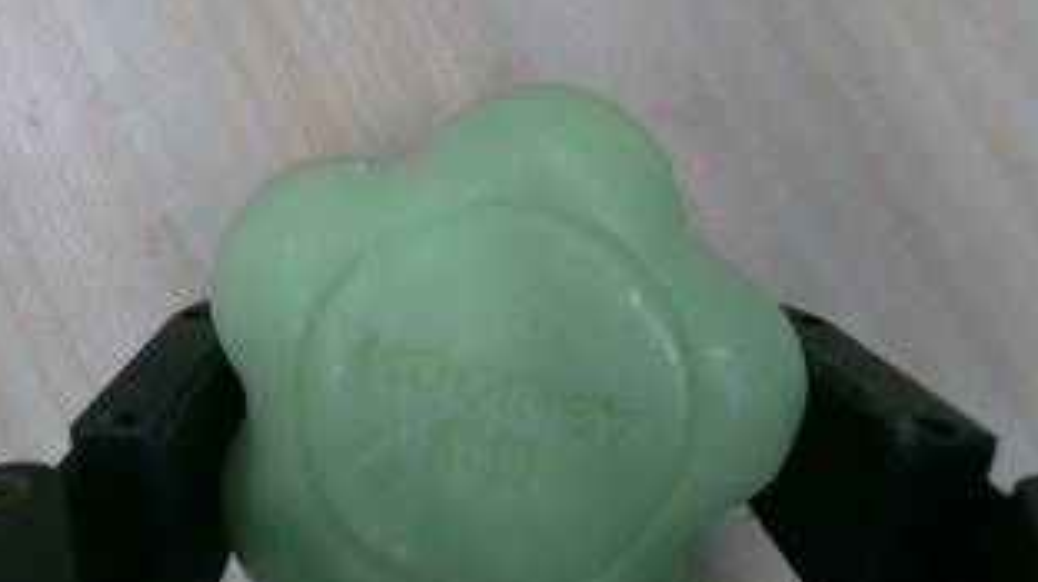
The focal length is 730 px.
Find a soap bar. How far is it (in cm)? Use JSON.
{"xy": [523, 374], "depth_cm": 6.6}
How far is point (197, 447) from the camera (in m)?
0.07
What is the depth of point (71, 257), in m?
0.11
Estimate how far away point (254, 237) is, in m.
0.07
